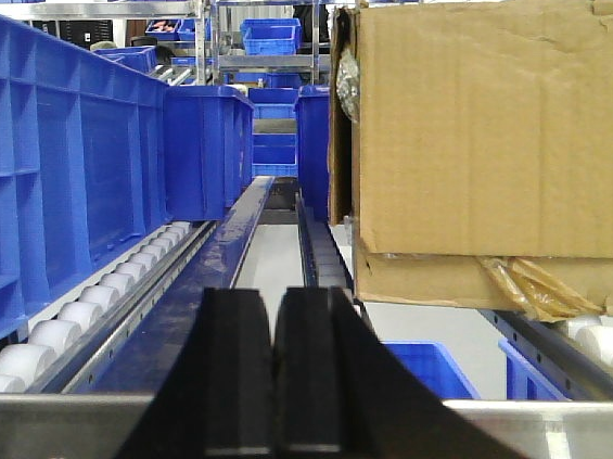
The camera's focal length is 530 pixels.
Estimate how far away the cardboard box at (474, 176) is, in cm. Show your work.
Actual span ≈ 18.7 cm
Opposite edges: (474, 3), (474, 306)
Span in pixels = 306 - 3 = 303 px
Distance from the camera = focal length × actual span / span in pixels = 530 × 18.7 / 303 = 32.7 cm
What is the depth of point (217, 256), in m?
0.507
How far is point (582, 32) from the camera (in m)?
0.315
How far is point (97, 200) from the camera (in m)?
0.413
